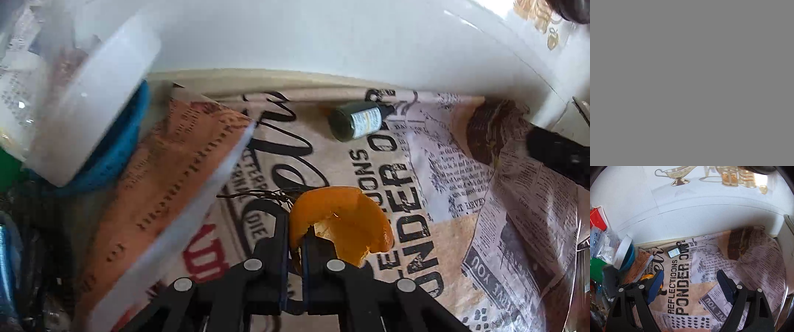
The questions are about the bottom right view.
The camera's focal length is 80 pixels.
Input: I want the one farther from the camera, pixel (709, 298) or the tablecloth at (679, 287).
Output: The tablecloth at (679, 287)
Input: Is pixel (712, 208) further away from the camera than pixel (645, 289)?
Output: Yes
Input: Tell me whether pixel (745, 205) is closer to the camera than pixel (693, 313).
Output: No
Input: Checking: how far is pixel (723, 189) from my camera right now? Roughly is fine. Write numbers in words.
Output: Seventeen centimetres
Input: Checking: how far is pixel (710, 190) from my camera right now? Roughly is fine. Write numbers in words.
Output: Eighteen centimetres
Input: Calculate the distance from pixel (709, 298) to the tablecloth at (679, 287). Roughly is fine. Write numbers in words.
Output: Ten centimetres
